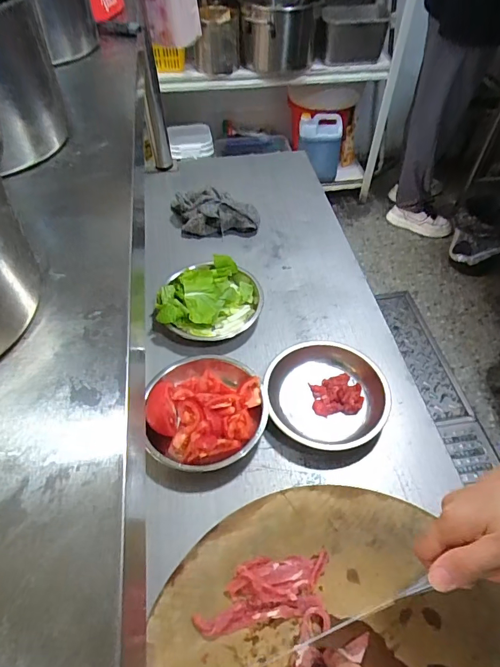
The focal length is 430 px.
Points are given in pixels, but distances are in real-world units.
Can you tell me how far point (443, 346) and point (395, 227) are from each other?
2.178 feet

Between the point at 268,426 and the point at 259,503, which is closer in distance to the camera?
the point at 259,503

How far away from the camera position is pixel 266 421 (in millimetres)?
501

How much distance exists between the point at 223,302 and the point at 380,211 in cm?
158.4

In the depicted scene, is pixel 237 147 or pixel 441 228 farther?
pixel 237 147

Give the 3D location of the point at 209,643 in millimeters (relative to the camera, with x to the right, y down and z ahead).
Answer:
(-33, 253, 351)

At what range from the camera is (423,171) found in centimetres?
174.1

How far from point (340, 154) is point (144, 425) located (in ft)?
6.31

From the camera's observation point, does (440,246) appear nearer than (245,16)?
No

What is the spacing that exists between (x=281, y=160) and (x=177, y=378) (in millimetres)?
554

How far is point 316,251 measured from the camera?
2.345 feet

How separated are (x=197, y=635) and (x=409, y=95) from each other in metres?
2.10

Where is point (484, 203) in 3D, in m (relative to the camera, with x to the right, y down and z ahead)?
(0.912, -0.506, 1.670)

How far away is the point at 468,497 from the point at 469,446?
1.13 m

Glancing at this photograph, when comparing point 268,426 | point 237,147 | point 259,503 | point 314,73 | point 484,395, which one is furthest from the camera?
point 237,147

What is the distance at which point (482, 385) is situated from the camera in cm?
142.7

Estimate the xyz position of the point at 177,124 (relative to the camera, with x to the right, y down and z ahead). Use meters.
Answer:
(-0.304, -0.870, 1.788)

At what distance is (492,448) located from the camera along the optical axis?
1.31 m

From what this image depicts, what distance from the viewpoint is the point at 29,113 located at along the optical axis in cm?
33.1

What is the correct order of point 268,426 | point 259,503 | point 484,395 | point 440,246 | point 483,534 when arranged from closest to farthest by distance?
point 483,534 → point 259,503 → point 268,426 → point 484,395 → point 440,246

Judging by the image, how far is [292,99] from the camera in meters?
1.73

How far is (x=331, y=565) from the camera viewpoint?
0.39 meters

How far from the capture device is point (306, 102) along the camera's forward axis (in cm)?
175.8
